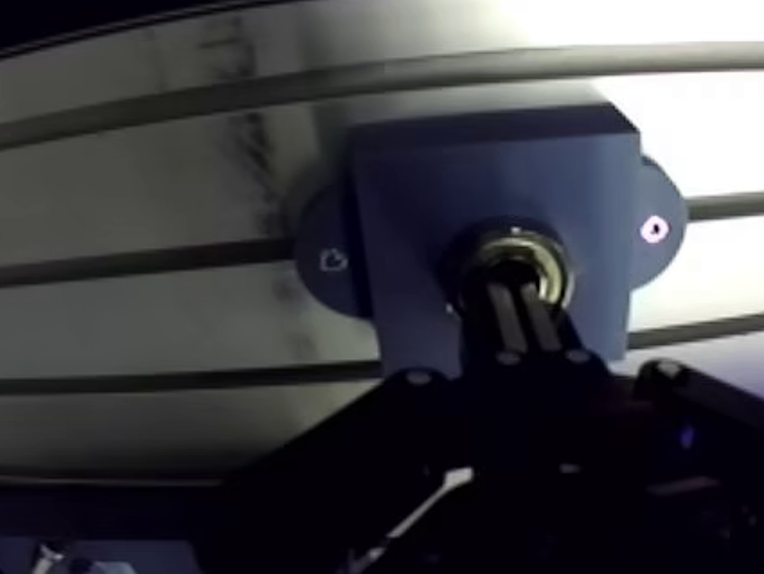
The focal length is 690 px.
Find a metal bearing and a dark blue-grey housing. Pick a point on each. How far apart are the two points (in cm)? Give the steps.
Metal bearing: at (502, 242), depth: about 17.5 cm
Dark blue-grey housing: at (421, 204), depth: about 17.6 cm
Gap in the image plane: about 2.3 cm
Depth gap = 17.6 - 17.5 = 0.1 cm
Distance = sqrt(gap in the image plane^2 + depth gap^2) = sqrt(2.3^2 + 0.1^2) = 2.3 cm
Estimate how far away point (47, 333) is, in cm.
22.8
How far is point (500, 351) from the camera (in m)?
0.14
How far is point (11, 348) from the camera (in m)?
0.23
